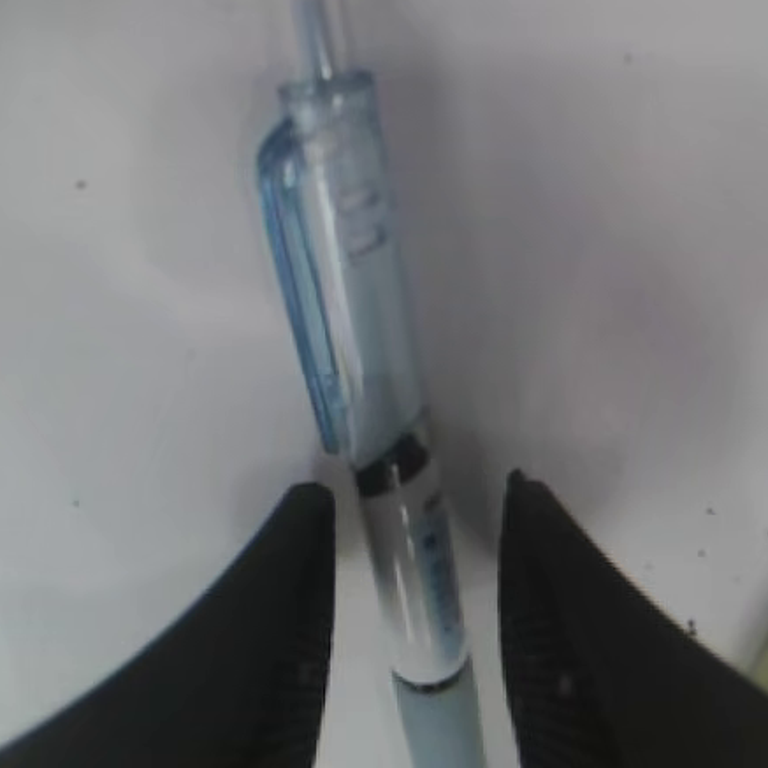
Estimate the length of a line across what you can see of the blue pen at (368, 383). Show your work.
Physical size ≈ 1.4 cm
Edge pixels: (309, 394), (418, 375)
Size in the image = sqrt((418 - 309)^2 + (394 - 375)^2) = 111 px
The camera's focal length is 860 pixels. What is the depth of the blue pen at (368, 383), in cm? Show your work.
Depth = focal length * physical size / size in the image = 860 * 1.4 / 111 = 10.8 cm
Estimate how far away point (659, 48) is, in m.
0.100
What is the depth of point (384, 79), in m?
0.101
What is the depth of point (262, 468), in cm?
12.0
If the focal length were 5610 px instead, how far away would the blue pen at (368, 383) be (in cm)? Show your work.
Depth = focal length * physical size / size in the image = 5610 * 1.4 / 111 = 70.8 cm
